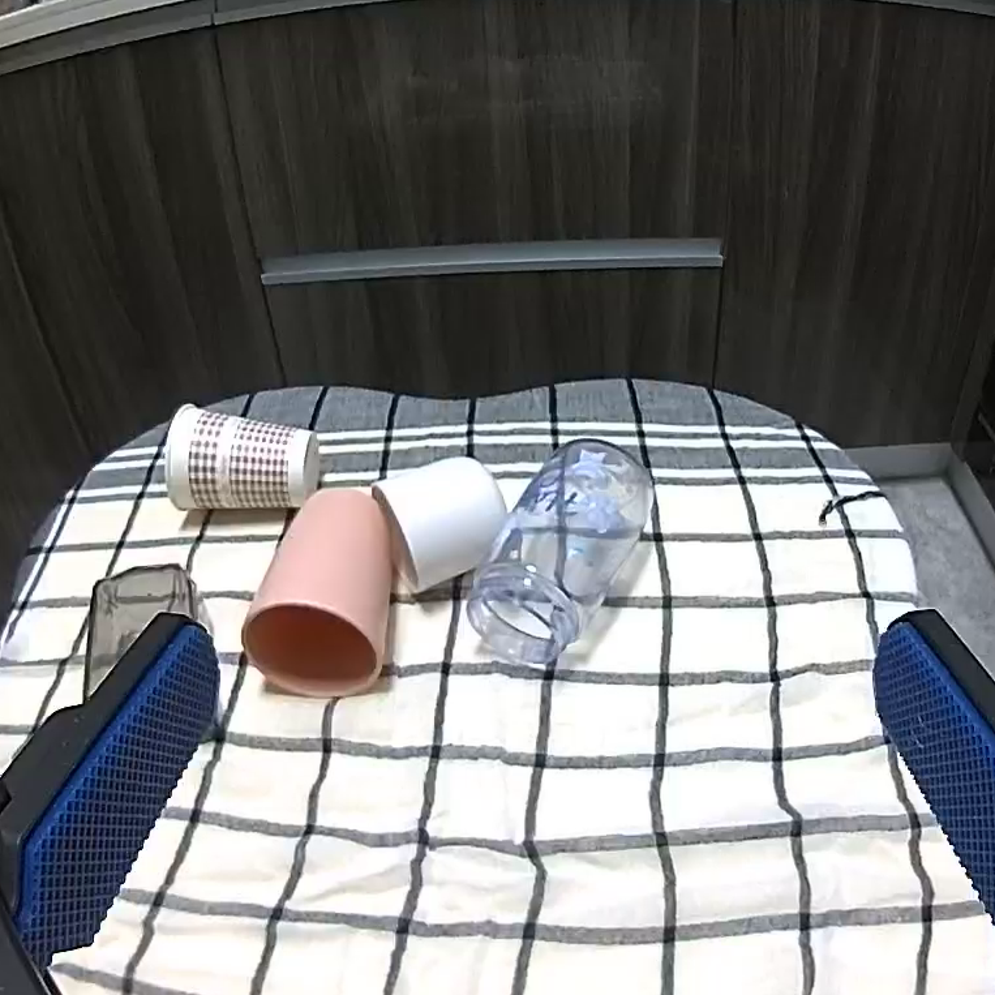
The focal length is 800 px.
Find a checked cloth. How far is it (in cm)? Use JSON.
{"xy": [638, 910], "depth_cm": 29.8}
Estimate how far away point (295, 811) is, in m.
0.342
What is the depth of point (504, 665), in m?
0.422
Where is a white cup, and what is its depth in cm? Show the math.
Pixel: (442, 510)
Opposite edges: (394, 537), (504, 502)
Apparent size = √((504 − 394)² + (537 − 502)²) = 115 px
True size ≈ 6.6 cm
Distance from the camera = focal length × true size / apparent size = 800 × 6.6 / 115 = 45.9 cm
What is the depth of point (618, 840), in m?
0.329
